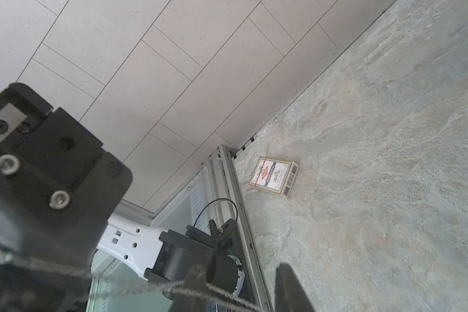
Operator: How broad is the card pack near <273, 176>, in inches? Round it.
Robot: 2 in.
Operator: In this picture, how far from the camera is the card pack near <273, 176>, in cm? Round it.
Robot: 53 cm.
